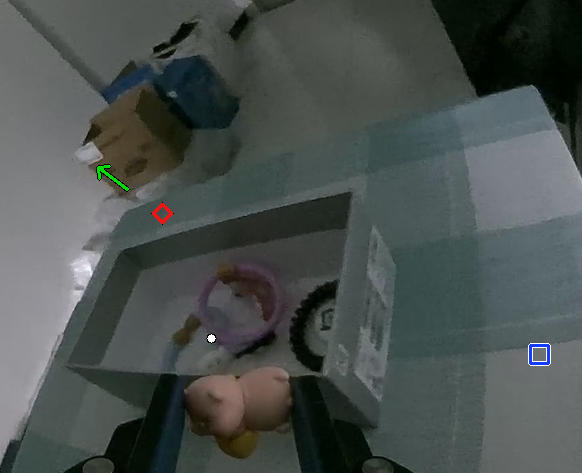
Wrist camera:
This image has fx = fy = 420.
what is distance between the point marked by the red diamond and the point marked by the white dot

19.2 centimeters

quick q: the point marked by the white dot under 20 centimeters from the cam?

No

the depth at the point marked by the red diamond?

41.7 centimeters

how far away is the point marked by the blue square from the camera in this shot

16.2 centimeters

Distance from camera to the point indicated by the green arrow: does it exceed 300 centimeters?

No

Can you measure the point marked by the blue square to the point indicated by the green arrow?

123.4 centimeters

